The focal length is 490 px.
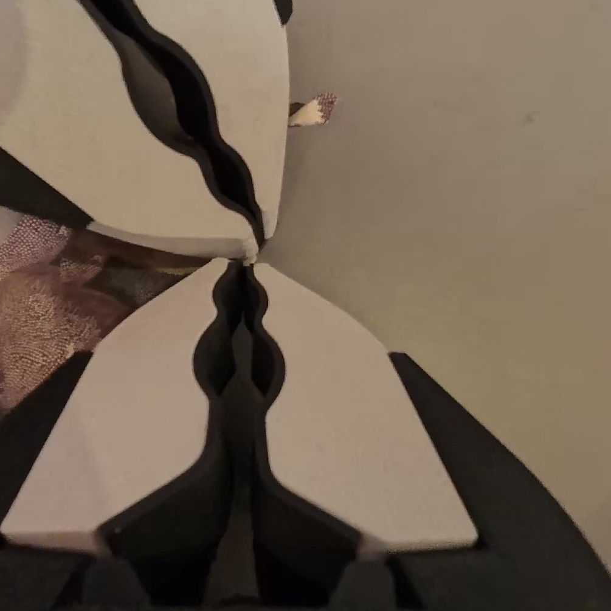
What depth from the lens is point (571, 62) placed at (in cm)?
18.0

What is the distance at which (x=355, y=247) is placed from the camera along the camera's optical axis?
154 millimetres

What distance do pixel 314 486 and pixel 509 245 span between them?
4.75 inches

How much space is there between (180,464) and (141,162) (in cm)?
5.9

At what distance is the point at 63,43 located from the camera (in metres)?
0.075

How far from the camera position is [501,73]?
174 mm

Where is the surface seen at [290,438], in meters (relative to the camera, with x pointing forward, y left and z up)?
(0.077, 0.003, -0.021)

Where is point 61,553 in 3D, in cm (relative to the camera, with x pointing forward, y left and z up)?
(5.7, 3.1, -3.1)

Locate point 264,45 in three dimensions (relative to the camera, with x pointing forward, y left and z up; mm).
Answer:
(102, 10, 54)

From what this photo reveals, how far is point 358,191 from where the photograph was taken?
157 mm

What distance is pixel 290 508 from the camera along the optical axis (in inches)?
2.67

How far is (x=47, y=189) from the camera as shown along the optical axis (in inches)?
3.32

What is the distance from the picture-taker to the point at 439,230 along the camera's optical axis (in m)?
0.160

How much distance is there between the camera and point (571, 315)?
0.165 meters
